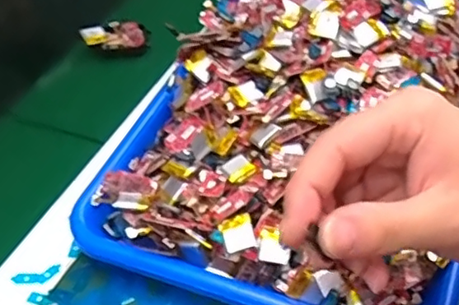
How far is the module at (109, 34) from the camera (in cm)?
52.9
